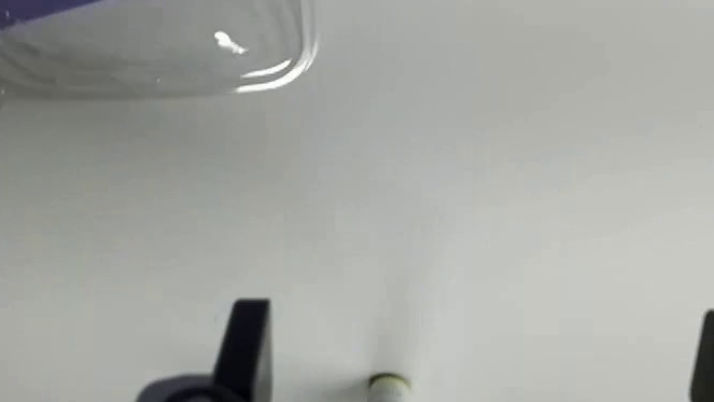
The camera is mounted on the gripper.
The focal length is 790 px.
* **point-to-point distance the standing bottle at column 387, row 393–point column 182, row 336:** 12.0 cm
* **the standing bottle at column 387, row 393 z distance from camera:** 43.6 cm
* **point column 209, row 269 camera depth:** 42.1 cm
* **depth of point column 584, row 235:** 39.8 cm
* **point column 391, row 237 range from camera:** 40.6 cm
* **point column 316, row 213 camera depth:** 40.3 cm
